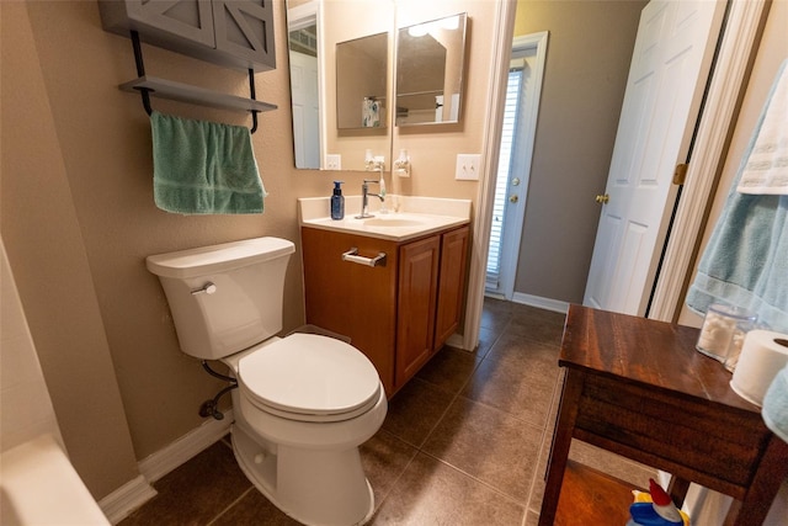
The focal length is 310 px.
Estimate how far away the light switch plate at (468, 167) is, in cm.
171.9
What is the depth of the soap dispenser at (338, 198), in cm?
147.4
